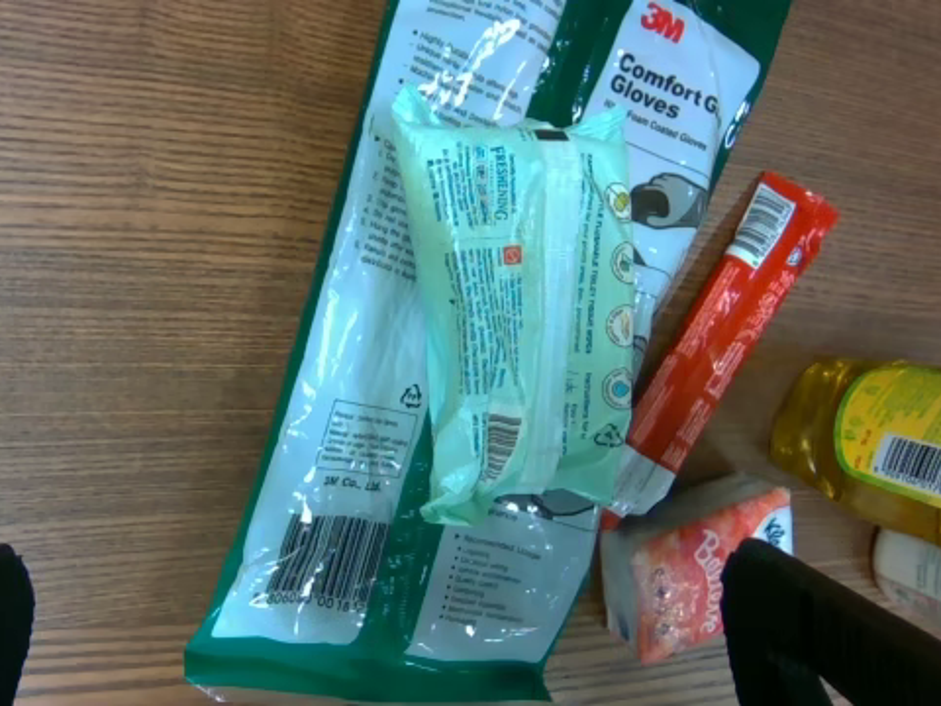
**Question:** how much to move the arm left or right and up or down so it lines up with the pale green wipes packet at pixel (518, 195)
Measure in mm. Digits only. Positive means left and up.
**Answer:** -36, 34

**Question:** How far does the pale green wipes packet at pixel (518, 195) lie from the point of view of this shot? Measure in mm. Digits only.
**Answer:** 179

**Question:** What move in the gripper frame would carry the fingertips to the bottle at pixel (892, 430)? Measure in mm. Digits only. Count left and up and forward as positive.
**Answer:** -183, -54, 125

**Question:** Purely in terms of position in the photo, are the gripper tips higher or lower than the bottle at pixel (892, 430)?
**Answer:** lower

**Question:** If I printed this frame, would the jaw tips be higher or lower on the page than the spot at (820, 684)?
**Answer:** higher

